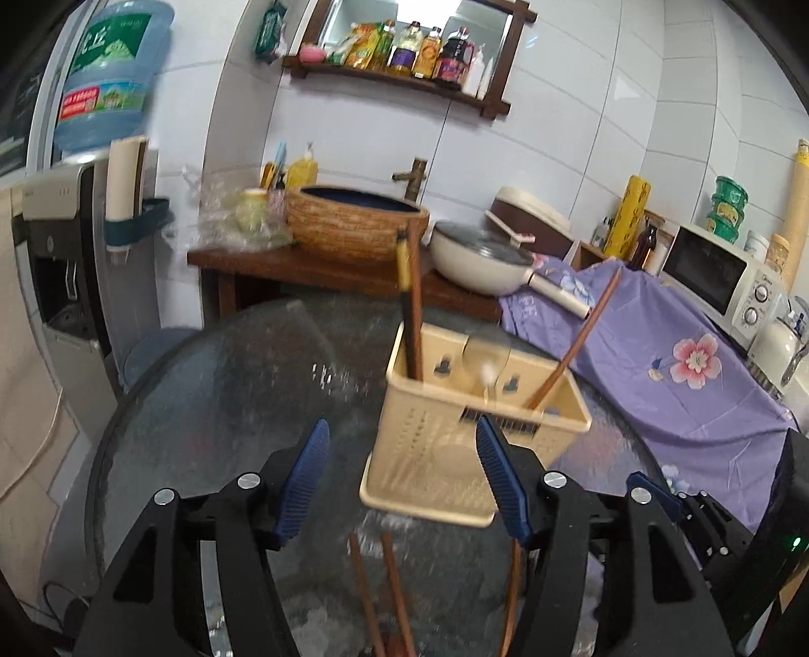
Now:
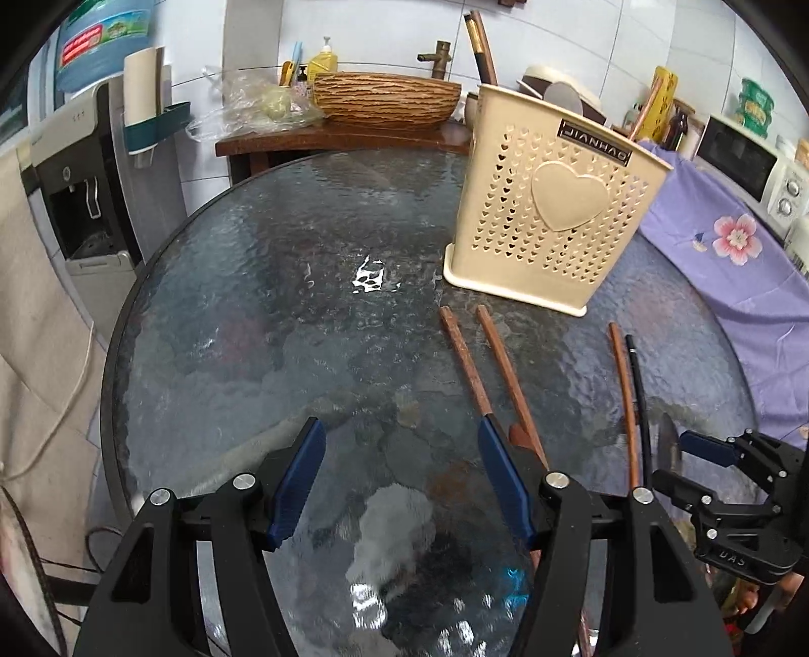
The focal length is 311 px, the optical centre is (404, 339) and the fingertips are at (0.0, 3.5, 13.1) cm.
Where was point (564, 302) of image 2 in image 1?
[471, 516]
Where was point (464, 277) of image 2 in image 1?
[376, 497]
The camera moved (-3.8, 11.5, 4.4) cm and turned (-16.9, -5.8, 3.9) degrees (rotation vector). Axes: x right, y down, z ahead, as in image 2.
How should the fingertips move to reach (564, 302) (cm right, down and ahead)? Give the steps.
Match in image 1: (471, 516)
Lens distortion: too large to triangulate
Depth by eye ~ 23.9 cm
Right of the camera ~ 13.7 cm
Down from the camera ~ -3.1 cm
From the fingertips = (right, down, depth) - fingertips = (13.7, -3.1, 23.9) - (0.0, 3.5, 13.1) = (13.7, -6.6, 10.8) cm
Between the fingers? no
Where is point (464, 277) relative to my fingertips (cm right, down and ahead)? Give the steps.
Match in image 1: (376, 497)
Lens distortion: too large to triangulate
Depth by eye ~ 24.1 cm
Right of the camera ~ 4.8 cm
Down from the camera ~ -4.9 cm
From the fingertips = (right, down, depth) - fingertips = (4.8, -4.9, 24.1) - (0.0, 3.5, 13.1) = (4.8, -8.4, 11.0) cm
Between the fingers? no
